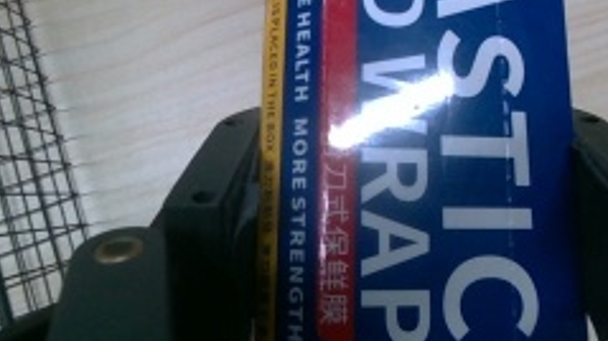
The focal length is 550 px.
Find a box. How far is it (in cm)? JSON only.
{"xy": [423, 321], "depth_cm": 8.0}
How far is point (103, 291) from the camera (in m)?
0.06
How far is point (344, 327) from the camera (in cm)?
7.9
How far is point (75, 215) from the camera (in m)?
0.24
